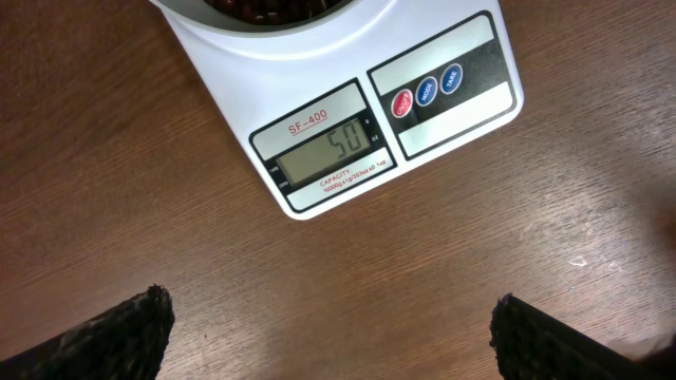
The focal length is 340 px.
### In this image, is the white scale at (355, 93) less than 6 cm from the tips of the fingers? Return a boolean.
false

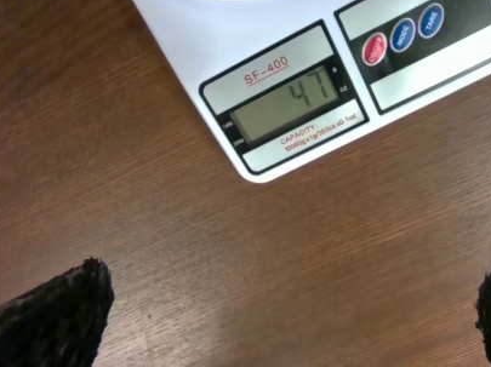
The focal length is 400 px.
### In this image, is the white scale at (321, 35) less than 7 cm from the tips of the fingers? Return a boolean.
false

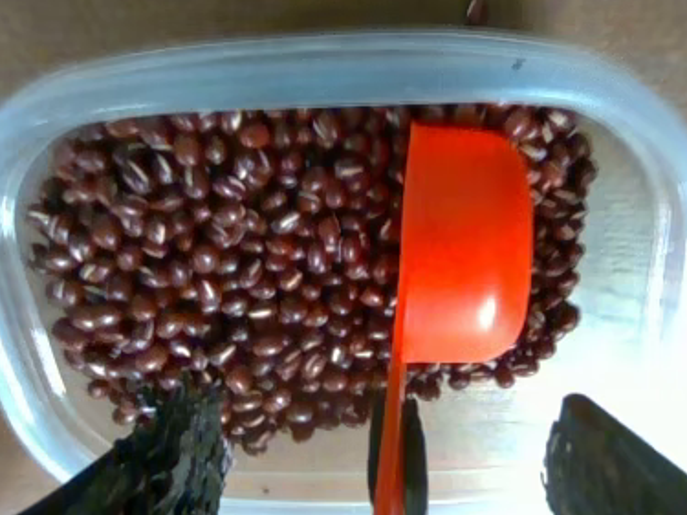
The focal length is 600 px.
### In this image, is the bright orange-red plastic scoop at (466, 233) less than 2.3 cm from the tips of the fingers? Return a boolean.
false

